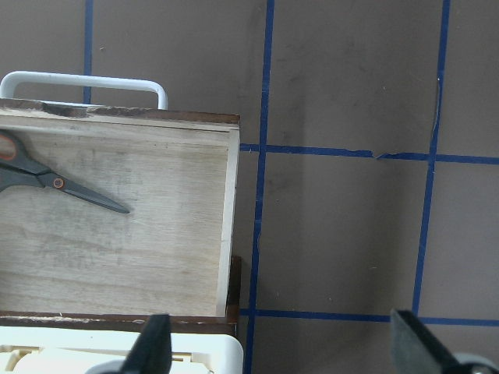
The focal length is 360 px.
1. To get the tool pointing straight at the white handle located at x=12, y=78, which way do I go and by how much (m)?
0.249 left, 0.146 up
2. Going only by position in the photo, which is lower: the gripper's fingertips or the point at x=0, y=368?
the point at x=0, y=368
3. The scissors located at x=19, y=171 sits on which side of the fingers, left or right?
left
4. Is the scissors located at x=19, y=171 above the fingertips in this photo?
yes
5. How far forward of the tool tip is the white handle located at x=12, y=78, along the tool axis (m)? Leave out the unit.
0.209
